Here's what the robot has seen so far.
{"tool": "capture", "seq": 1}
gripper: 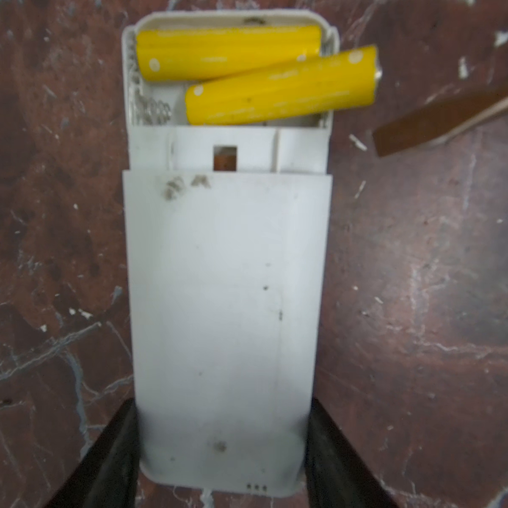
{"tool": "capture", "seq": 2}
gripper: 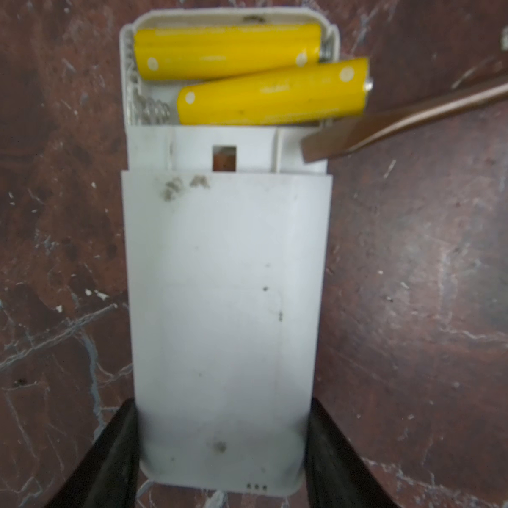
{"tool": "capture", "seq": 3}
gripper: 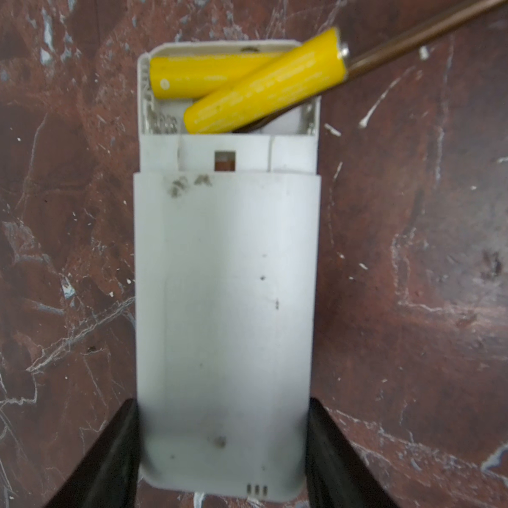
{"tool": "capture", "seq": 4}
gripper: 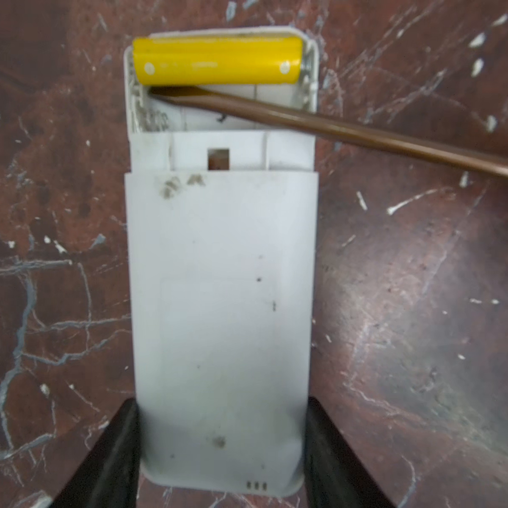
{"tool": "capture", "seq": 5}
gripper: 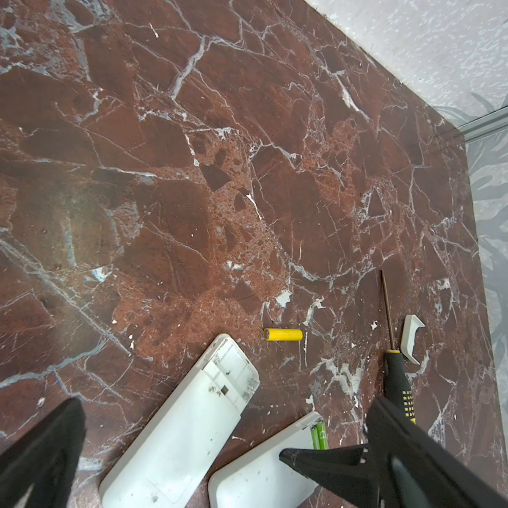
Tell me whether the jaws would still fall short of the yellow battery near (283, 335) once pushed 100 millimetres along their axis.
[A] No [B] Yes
[B]
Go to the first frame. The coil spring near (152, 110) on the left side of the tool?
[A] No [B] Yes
[B]
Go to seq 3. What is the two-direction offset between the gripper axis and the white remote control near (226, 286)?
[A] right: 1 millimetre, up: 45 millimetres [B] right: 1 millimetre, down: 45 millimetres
[A]
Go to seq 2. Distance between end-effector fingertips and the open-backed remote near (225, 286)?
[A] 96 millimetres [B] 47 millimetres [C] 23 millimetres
[B]
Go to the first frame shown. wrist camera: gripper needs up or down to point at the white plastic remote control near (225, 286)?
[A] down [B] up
[B]
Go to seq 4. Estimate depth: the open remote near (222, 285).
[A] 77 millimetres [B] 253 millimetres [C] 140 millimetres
[A]
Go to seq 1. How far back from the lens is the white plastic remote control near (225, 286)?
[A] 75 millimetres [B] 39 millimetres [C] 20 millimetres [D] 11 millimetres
[A]
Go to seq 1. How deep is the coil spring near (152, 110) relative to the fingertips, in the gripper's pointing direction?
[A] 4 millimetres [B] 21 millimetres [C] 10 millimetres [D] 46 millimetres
[B]
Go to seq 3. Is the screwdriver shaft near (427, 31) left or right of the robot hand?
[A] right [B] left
[A]
